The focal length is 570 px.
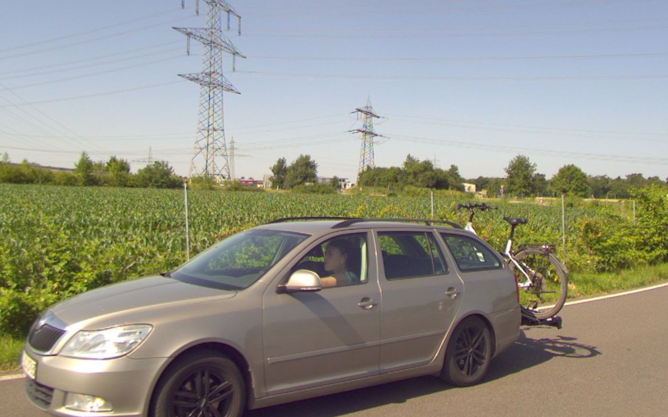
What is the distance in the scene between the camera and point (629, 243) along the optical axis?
16.1m

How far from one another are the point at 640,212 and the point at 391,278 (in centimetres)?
1665

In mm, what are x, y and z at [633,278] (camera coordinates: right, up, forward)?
(6802, -1535, 13416)

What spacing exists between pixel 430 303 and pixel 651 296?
8018mm

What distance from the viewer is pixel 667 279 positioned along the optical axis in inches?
534

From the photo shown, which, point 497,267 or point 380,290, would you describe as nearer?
point 380,290

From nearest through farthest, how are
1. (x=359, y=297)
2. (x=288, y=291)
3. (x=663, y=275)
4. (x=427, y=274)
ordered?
(x=288, y=291) → (x=359, y=297) → (x=427, y=274) → (x=663, y=275)

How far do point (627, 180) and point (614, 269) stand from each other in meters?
4.96

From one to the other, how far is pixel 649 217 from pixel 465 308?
16293 mm

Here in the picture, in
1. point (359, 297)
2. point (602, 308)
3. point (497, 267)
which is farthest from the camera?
point (602, 308)

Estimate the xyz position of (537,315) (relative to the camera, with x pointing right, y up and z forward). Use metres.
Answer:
(2.00, -1.02, 5.76)

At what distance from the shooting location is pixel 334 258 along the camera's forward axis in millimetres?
6037

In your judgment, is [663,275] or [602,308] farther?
[663,275]

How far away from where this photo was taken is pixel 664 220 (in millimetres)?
19466

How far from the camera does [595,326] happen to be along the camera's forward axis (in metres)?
7.80

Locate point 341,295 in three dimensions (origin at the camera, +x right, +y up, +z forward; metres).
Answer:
(0.06, -0.63, 4.29)

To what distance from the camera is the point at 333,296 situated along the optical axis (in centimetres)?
423

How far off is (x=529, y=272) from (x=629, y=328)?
111 inches

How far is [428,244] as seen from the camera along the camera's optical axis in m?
4.97

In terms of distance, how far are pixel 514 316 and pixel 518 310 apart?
74 mm

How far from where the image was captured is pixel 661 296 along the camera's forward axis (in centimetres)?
1083

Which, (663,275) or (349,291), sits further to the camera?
(663,275)

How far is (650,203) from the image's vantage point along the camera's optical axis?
19.1 m
